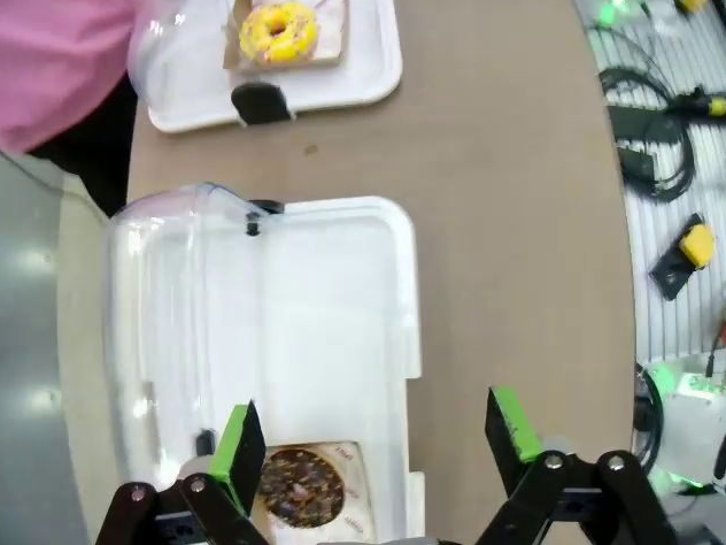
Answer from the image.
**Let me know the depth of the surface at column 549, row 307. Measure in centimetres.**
40.9

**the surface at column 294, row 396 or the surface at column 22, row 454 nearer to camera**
surface at column 294, row 396

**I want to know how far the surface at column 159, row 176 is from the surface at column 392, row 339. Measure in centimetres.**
33.6

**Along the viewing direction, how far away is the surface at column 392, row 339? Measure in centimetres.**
41.0

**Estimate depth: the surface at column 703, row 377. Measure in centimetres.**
48.1

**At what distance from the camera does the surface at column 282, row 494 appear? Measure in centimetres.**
37.5

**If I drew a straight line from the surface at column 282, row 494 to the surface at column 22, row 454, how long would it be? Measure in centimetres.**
152.7

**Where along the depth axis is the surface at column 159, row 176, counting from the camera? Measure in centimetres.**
45.6

